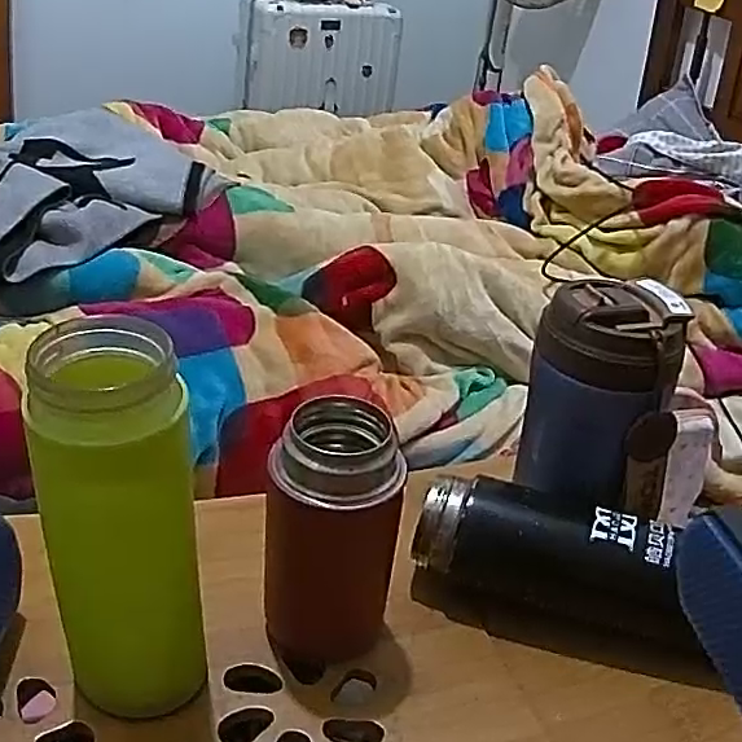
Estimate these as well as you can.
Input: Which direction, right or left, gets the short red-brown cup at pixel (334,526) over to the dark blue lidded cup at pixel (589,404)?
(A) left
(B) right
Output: (B) right
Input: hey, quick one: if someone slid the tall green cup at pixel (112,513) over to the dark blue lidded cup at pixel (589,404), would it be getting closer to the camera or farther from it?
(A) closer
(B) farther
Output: (B) farther
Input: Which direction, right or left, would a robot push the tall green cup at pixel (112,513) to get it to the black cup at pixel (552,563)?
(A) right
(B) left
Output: (A) right
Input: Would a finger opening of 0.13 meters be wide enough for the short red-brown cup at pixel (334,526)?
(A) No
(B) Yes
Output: (B) Yes
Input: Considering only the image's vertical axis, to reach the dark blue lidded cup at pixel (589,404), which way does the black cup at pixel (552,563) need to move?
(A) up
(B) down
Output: (A) up
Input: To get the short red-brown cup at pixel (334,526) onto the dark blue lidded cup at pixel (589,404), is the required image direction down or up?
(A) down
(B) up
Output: (B) up
